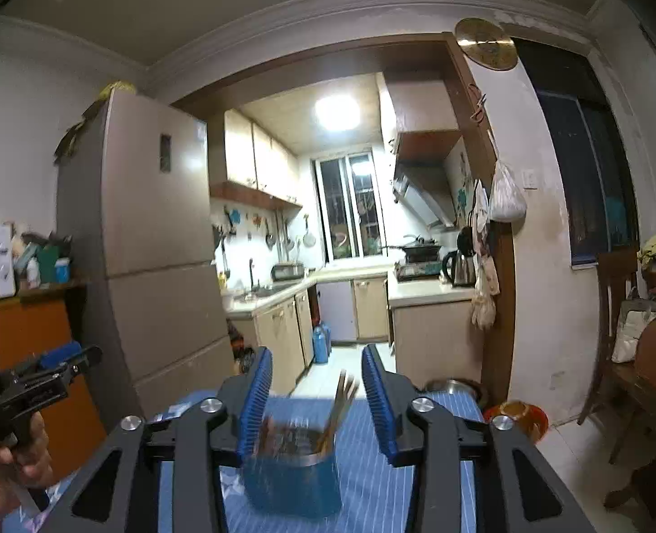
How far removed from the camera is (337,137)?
2954mm

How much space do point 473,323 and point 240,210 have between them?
2.288 meters

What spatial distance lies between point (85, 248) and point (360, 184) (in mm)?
3126

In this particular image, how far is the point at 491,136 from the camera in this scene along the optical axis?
981mm

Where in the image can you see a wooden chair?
[610,333]

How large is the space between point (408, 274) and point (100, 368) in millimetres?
1906

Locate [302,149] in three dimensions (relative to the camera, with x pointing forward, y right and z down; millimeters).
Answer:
(3188, -302, -1434)

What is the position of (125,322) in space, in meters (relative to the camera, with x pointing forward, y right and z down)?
(0.696, -0.639, 0.171)

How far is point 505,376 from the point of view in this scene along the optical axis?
1075mm

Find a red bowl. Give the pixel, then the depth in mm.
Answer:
[520, 414], 841 mm

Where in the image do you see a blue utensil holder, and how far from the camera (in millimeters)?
[292, 473], 264 millimeters

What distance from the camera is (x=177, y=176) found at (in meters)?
0.974

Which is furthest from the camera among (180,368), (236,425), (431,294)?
(431,294)

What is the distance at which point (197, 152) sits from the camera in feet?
3.593

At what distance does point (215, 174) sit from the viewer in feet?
5.869

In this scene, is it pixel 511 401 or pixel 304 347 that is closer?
pixel 511 401

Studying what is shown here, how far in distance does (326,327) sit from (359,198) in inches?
64.92

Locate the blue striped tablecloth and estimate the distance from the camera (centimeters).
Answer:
(378, 502), 29.1 centimeters

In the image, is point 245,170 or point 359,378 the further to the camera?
point 359,378

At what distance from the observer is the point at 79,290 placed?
75.2cm

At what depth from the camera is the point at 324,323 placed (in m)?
3.022
